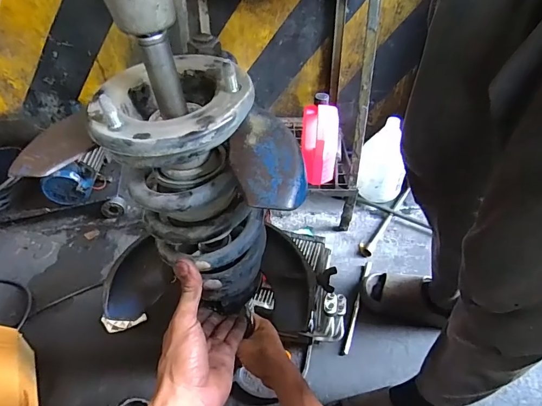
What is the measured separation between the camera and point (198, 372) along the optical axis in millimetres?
347

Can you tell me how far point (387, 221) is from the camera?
120.1 cm

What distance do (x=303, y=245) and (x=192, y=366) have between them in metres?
0.596

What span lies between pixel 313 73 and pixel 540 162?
1036 mm

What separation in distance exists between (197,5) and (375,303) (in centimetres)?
94.8

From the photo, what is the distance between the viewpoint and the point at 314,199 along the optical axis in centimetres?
129.4

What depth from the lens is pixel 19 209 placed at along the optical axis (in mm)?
1175

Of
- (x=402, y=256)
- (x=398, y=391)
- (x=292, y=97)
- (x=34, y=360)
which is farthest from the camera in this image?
(x=292, y=97)

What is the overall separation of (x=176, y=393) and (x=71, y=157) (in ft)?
0.714

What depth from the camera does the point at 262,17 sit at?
1.189 meters

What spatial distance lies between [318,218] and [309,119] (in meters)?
0.336

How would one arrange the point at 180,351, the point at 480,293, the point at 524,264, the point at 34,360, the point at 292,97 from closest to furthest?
the point at 180,351 → the point at 524,264 → the point at 480,293 → the point at 34,360 → the point at 292,97

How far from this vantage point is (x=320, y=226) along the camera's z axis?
1206 mm

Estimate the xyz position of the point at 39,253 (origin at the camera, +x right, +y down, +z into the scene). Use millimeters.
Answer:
(-689, 151, 1139)

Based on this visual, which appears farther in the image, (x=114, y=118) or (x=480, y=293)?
(x=480, y=293)

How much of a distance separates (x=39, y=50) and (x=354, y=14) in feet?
3.257

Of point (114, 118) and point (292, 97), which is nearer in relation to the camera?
point (114, 118)

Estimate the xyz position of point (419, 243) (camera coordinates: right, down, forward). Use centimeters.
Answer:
(44.4, 12.1, 114.8)

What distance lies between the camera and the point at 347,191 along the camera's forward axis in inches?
42.08

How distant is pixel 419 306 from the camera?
937mm

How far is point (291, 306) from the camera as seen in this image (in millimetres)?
449

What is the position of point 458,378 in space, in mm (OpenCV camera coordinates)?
(310, 290, 634)

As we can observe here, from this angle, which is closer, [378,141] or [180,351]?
[180,351]
